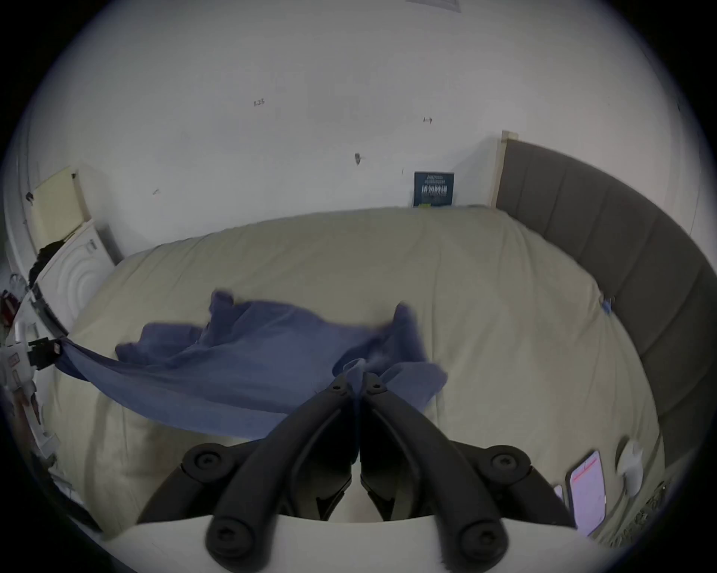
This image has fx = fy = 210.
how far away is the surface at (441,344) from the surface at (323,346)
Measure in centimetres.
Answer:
approx 17.2 centimetres
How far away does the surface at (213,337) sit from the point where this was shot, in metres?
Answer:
Maybe 0.288 metres.
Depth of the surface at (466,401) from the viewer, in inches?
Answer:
Approximately 8.8 inches.
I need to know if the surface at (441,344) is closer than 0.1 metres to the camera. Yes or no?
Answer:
No.
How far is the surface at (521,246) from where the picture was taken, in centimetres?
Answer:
It's roughly 45.6 centimetres from the lens.
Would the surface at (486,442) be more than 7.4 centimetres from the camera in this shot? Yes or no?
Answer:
Yes.
